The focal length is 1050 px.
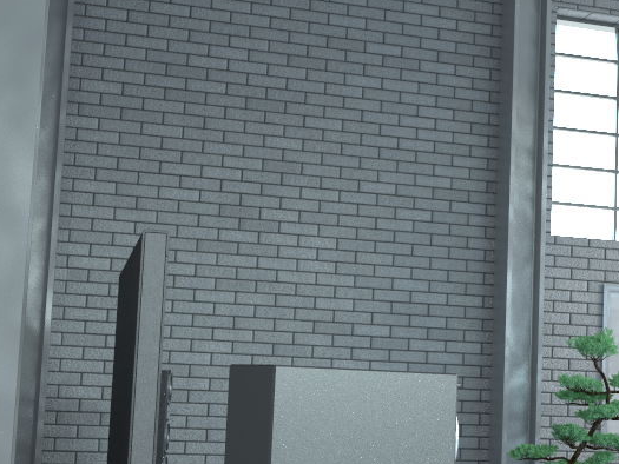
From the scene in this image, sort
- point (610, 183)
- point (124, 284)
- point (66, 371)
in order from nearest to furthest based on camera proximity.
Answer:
point (124, 284) → point (66, 371) → point (610, 183)

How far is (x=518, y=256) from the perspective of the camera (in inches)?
246

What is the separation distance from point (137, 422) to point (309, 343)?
3.36 m

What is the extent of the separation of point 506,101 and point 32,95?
4029 millimetres

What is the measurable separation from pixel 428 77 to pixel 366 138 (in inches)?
22.6

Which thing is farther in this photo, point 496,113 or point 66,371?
point 496,113

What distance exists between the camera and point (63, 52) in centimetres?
580

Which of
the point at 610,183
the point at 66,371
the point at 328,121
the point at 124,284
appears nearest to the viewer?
the point at 124,284

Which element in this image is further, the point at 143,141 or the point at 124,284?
the point at 143,141

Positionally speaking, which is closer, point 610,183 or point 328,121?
point 328,121

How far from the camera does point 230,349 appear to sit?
6004mm

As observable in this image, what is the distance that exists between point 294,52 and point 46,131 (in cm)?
154

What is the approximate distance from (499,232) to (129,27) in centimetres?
248

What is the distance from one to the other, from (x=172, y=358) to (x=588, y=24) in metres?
3.53

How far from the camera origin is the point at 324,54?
6.36 meters

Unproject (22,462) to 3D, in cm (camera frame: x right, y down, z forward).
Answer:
(-149, 120, 548)

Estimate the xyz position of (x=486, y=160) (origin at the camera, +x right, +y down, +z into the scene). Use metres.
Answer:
(1.10, -0.44, 6.50)

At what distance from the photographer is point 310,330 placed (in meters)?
6.12

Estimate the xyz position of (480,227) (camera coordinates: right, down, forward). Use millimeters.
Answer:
(1060, -26, 6440)

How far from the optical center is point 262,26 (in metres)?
6.29

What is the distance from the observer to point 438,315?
6.31 m

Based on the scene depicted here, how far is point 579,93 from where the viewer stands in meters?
6.91

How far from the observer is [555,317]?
6476 millimetres
